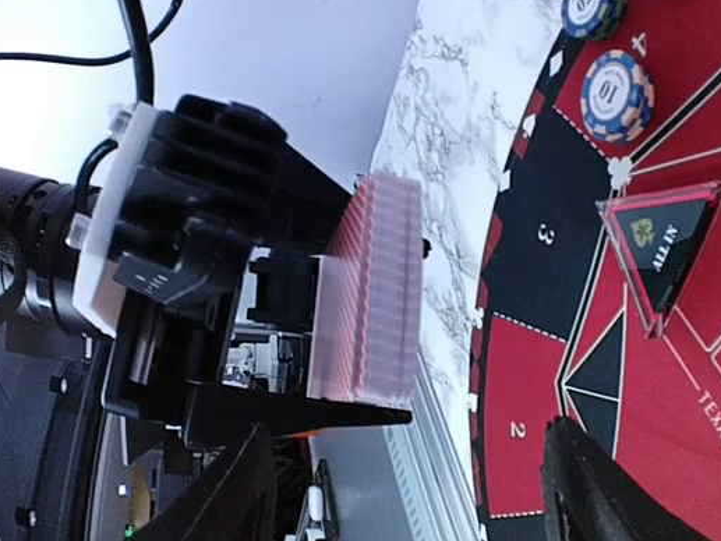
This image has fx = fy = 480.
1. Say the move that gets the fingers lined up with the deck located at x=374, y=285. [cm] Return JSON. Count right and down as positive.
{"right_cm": -0.8, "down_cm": -1.6}
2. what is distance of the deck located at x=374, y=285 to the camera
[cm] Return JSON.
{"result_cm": 12.1}
